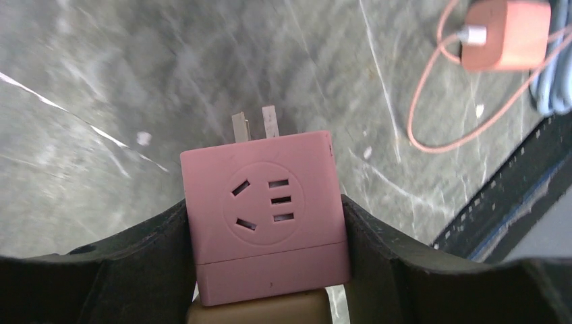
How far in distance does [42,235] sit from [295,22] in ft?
0.562

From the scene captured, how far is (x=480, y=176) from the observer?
10.42 inches

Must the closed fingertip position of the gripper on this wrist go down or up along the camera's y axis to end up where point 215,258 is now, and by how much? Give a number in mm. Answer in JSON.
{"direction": "down", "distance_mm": 17}

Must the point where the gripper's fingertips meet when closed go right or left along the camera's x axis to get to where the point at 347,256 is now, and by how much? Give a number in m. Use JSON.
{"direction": "right", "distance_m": 0.030}

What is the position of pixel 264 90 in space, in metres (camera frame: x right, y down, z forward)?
(-0.012, -0.041, 0.162)

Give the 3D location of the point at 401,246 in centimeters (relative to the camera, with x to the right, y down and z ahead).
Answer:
(3.3, 2.3, 8.2)

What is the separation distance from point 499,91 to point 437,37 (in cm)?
8.7

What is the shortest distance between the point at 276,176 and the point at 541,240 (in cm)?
40.9

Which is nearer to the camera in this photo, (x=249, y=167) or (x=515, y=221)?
(x=249, y=167)

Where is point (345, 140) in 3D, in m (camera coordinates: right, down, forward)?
(0.040, -0.016, 0.195)

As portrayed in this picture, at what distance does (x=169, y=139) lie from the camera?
0.503 feet

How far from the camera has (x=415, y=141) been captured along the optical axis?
0.215m

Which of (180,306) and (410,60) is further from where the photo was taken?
(410,60)

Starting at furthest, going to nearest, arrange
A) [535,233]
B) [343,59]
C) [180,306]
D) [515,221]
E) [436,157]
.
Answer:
[535,233] → [515,221] → [436,157] → [343,59] → [180,306]

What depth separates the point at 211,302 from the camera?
10.5cm

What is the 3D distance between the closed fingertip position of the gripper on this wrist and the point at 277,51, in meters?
0.078

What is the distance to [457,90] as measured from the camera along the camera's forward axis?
215 mm

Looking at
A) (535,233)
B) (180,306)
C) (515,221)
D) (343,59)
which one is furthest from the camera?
(535,233)

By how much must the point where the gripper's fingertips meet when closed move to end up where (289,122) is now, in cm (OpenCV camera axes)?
(0.8, -4.2, 2.6)

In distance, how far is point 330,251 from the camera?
11.0cm

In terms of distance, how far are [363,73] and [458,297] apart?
154mm

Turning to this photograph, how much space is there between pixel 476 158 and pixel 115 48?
0.277m

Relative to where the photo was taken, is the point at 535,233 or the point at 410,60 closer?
the point at 410,60

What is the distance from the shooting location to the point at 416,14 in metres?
0.179

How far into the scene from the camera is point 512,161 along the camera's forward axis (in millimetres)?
273

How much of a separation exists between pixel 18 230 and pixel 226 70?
131 millimetres

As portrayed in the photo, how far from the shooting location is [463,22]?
7.62 inches
